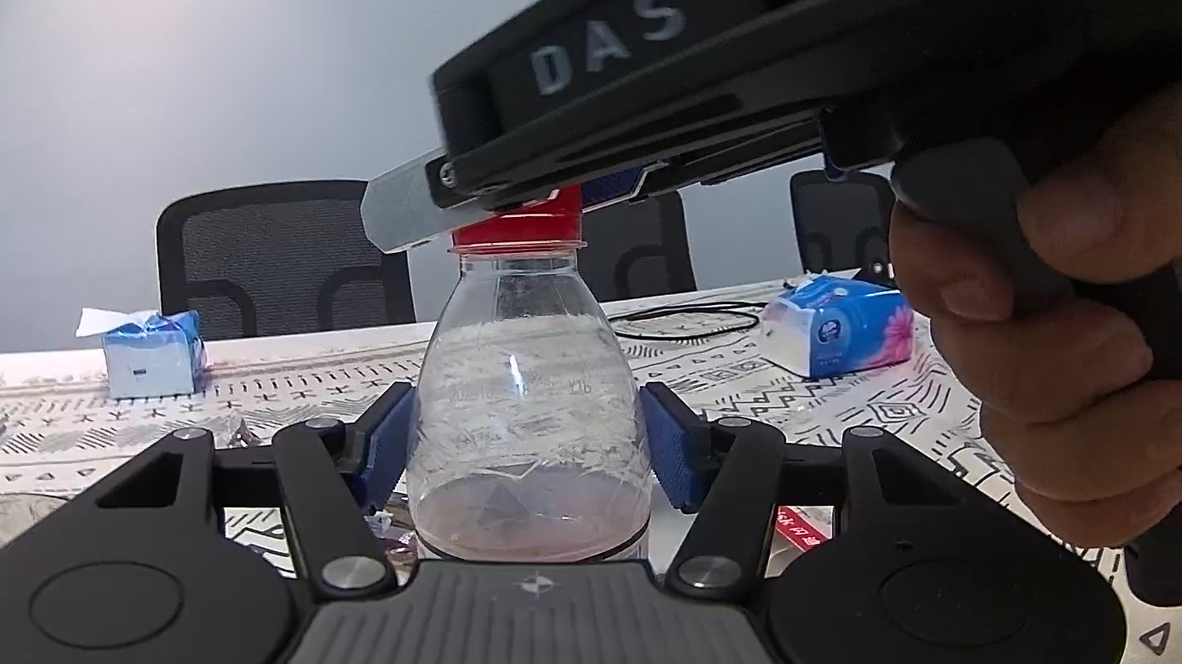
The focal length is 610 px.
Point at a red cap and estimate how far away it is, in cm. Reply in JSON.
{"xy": [522, 225], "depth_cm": 12.9}
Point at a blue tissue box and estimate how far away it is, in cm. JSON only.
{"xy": [150, 356], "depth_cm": 54.6}
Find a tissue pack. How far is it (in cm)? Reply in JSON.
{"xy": [840, 327], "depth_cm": 52.3}
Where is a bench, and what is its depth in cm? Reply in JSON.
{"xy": [301, 396], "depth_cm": 57.2}
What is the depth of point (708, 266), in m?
2.177
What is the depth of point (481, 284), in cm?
13.4
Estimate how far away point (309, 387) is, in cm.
60.4
